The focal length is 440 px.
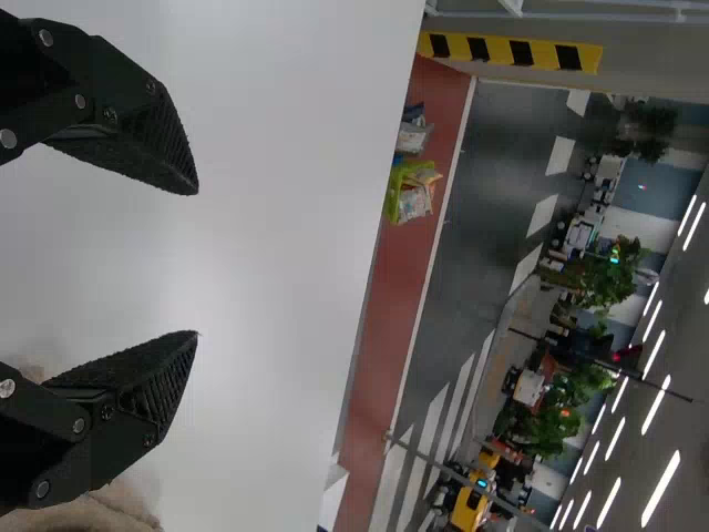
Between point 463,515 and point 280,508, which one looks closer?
point 280,508

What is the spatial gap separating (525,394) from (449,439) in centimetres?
317.4

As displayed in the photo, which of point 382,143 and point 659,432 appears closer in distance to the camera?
point 382,143

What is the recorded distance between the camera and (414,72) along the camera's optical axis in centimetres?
214.2

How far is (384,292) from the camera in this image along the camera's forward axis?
8.845 feet

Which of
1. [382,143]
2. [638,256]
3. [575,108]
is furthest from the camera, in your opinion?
[638,256]

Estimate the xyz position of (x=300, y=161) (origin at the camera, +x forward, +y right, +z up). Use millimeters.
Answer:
(390, -47, 90)

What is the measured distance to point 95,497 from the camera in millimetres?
321

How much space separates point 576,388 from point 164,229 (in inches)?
518.20

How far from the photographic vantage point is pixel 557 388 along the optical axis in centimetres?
1125.6

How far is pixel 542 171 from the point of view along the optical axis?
223.35 inches

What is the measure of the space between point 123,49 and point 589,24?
6.230 feet

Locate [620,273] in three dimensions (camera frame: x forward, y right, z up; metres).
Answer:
(8.408, 5.203, -0.224)

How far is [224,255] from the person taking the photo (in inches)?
13.82

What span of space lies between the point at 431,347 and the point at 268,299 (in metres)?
3.697

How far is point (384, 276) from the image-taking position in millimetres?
2623

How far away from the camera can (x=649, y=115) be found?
11699mm

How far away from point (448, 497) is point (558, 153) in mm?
5615

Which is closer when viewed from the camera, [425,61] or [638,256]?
[425,61]

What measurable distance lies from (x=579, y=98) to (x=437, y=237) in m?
4.755

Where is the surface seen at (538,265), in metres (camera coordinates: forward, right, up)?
(8.402, 3.585, -0.072)

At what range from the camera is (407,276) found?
2.918 metres

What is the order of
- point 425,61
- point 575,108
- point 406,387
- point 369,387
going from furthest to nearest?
point 575,108, point 406,387, point 369,387, point 425,61
